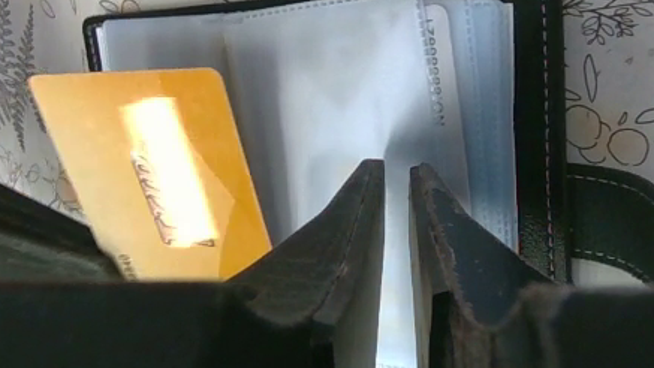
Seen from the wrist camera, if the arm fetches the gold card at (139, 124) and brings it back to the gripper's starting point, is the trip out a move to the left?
Yes
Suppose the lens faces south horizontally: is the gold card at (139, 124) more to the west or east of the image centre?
East
